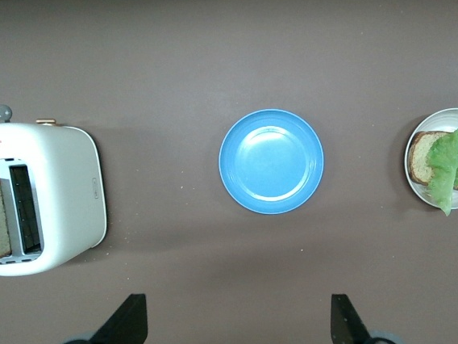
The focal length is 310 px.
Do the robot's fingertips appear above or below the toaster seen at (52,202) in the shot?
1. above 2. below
2
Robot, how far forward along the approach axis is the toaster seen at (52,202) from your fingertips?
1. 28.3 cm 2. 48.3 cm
1
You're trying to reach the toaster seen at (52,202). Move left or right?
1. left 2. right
1
